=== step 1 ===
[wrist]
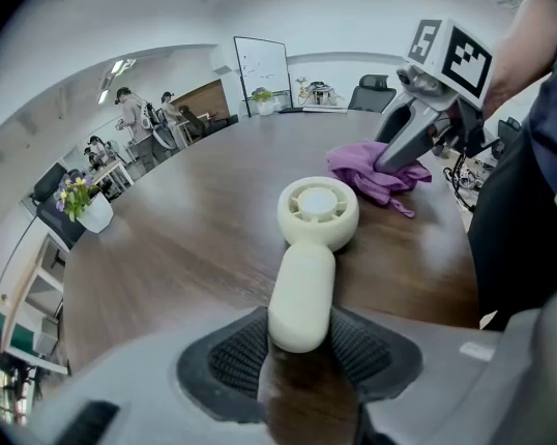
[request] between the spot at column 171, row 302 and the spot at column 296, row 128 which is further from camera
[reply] the spot at column 296, row 128
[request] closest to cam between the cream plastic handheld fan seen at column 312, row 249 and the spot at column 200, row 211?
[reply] the cream plastic handheld fan seen at column 312, row 249
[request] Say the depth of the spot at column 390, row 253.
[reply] 12.3 cm
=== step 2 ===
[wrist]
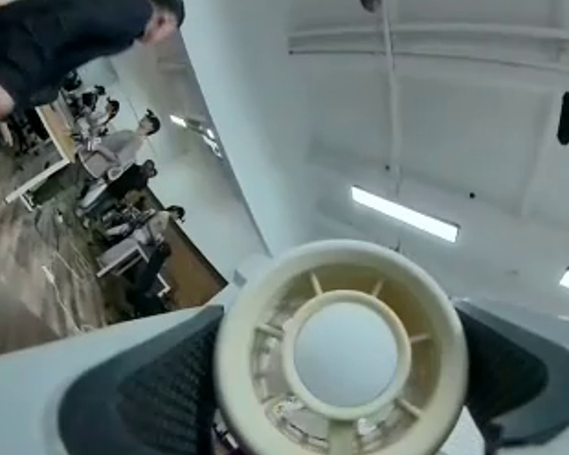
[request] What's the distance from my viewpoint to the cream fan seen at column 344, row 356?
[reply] 8.6 cm
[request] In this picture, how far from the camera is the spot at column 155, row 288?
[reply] 366.9 cm
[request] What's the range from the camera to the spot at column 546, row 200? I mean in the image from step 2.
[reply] 180.4 cm
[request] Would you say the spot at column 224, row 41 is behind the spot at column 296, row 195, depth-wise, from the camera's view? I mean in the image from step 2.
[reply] no
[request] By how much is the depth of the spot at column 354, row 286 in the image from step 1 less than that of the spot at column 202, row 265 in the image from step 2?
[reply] 466.0 cm
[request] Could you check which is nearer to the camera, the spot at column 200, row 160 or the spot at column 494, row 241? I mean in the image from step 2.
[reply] the spot at column 494, row 241
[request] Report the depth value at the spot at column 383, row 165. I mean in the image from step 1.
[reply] 15.7 cm
